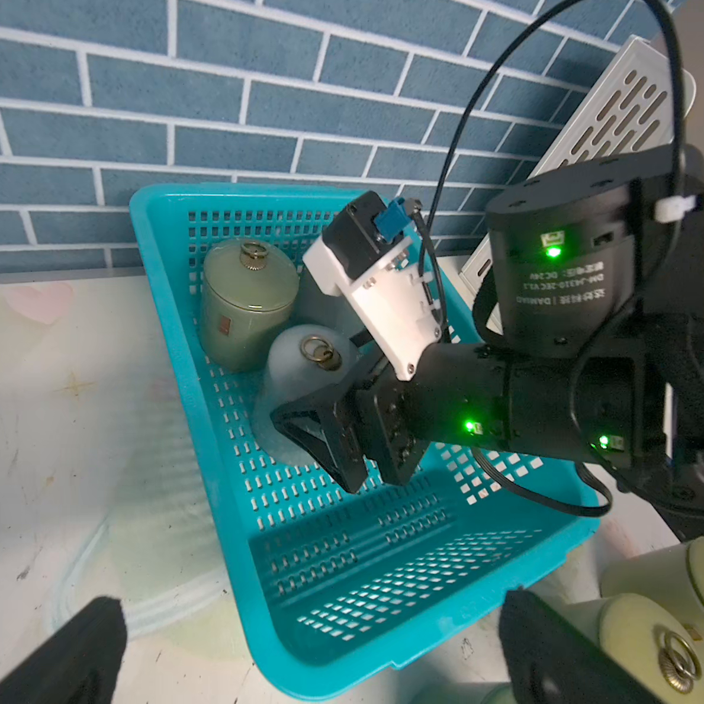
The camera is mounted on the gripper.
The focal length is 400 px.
Q: Sideways adjustment for the pale blue-grey tea canister at 298,369? No need to be exact. Reply in plain English.
A: It comes to 1 centimeter left.
Q: how far left or right do the fingers have to go to be in line with the green tea canister at 244,314
No need to be exact. Reply in plain English.
A: 5 centimeters left to line up with the green tea canister at 244,314.
Q: Teleop check — nudging the hand 30 centimeters forward, would it still be short of the pale blue-grey tea canister at 298,369? Write 1 for yes and 0 for no.
A: 0
